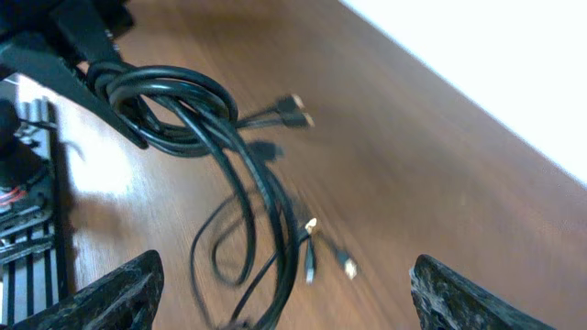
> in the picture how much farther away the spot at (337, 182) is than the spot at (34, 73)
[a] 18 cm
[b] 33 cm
[b]
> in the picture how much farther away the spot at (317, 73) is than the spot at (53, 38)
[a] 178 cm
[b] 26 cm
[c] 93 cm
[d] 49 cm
[d]
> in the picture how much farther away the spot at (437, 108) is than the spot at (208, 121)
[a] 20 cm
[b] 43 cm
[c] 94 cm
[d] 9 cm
[b]
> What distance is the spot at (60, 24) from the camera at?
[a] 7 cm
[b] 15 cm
[b]
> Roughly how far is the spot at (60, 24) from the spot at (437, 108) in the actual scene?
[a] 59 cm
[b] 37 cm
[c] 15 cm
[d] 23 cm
[a]
